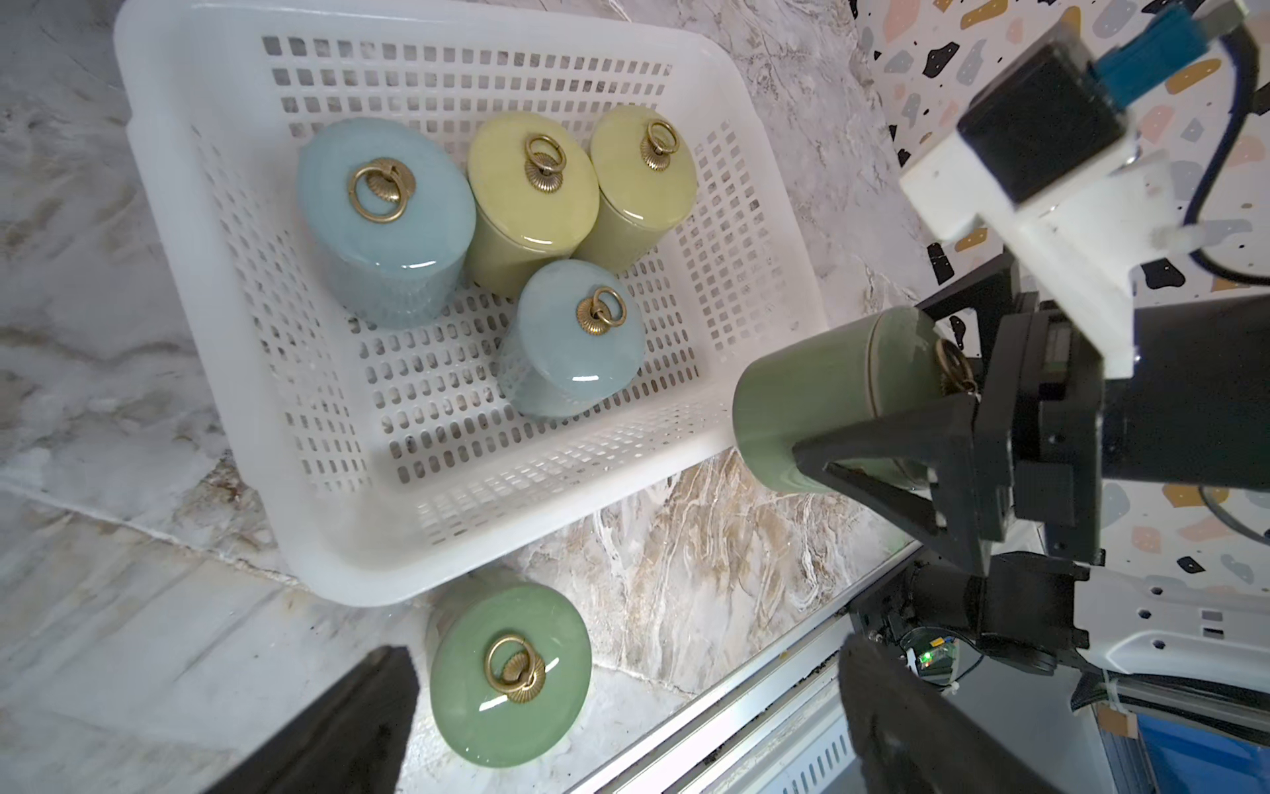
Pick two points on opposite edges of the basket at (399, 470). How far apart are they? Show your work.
Physical size: about 35.1 cm
Edges: (190, 325), (763, 132)
Size in pixels = sqrt((763 - 190)^2 + (325 - 132)^2) = 605 px
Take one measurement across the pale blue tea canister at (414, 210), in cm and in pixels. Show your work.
Physical size: about 7.4 cm
Edges: (320, 244), (470, 191)
Size in pixels = sqrt((470 - 320)^2 + (244 - 191)^2) = 159 px
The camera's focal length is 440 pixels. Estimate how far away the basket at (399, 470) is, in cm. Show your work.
Depth = focal length * physical size / size in pixels = 440 * 35.1 / 605 = 25.5 cm
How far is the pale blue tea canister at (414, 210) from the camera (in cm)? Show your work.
Depth = focal length * physical size / size in pixels = 440 * 7.4 / 159 = 20.5 cm
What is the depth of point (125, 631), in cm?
22.0
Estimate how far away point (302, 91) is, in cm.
22.9
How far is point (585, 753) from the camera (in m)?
0.31
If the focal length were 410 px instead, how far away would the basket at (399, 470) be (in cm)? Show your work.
Depth = focal length * physical size / size in pixels = 410 * 35.1 / 605 = 23.8 cm
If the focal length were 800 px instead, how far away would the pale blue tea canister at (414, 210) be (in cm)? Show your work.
Depth = focal length * physical size / size in pixels = 800 * 7.4 / 159 = 37.2 cm
